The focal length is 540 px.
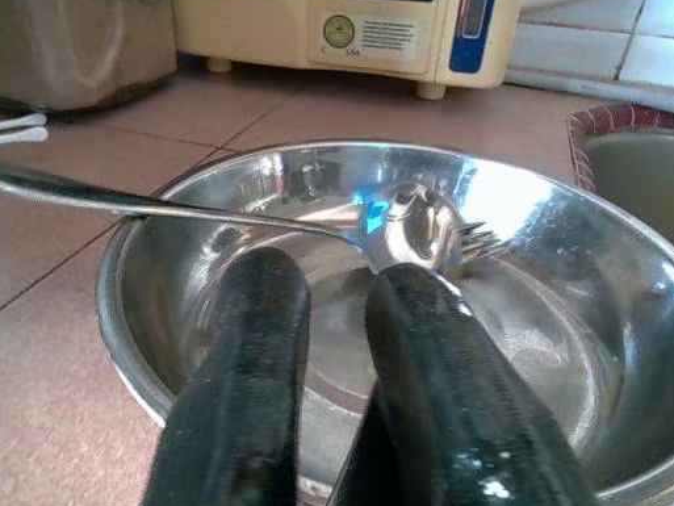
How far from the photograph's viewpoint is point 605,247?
187 millimetres

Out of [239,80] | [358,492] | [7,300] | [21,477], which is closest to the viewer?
[358,492]

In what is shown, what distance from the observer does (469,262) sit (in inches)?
7.85

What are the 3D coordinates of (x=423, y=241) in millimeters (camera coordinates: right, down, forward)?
(30, -4, 189)

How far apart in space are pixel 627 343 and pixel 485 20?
8.69 inches

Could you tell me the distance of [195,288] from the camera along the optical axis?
0.572ft

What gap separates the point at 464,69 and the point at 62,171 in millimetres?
234

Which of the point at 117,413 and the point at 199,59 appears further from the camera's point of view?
the point at 199,59

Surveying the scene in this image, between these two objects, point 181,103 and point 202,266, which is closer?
point 202,266

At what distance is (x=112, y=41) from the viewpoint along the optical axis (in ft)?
0.95

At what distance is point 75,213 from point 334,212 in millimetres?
110

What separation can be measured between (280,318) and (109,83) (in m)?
0.27

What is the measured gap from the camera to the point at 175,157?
271 mm

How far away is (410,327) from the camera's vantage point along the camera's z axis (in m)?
0.08

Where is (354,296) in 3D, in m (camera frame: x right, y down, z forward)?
(0.006, 0.015, 0.186)

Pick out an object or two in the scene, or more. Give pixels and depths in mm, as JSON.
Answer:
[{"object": "spoon", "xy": [149, 204], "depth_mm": 162}, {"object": "fork", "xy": [469, 239], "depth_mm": 203}]

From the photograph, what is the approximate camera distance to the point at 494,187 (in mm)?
207

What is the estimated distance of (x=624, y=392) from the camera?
0.518 ft
